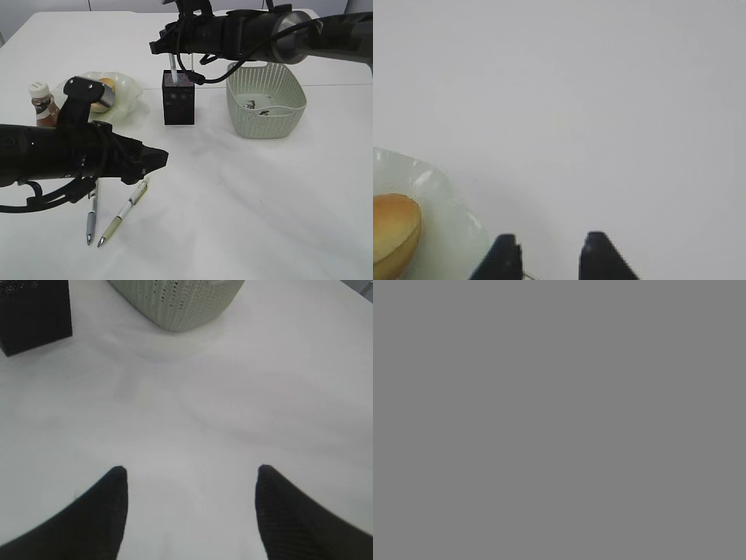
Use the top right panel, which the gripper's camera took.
sensor-to-pixel column 635, row 119 distance (metres): 0.541
depth at pixel column 507, row 67 (metres): 0.611
pixel column 594, row 105 distance from viewpoint (metres): 0.558
pixel column 373, row 102 or pixel column 444, row 247 in front: pixel column 444, row 247
pixel column 499, row 45 camera depth (metres): 0.655
